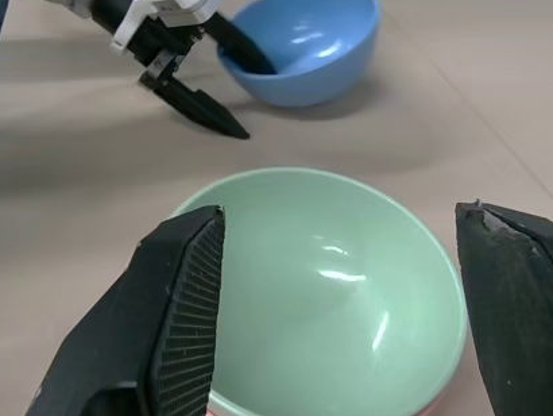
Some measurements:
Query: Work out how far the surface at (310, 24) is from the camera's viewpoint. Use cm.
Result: about 43.1cm
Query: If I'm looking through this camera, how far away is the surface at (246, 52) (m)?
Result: about 0.387m
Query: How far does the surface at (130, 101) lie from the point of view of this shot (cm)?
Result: about 41.8cm
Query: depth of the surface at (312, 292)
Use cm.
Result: about 28.2cm
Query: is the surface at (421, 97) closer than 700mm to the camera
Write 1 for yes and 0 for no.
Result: 1
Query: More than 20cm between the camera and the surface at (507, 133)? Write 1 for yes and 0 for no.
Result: 1
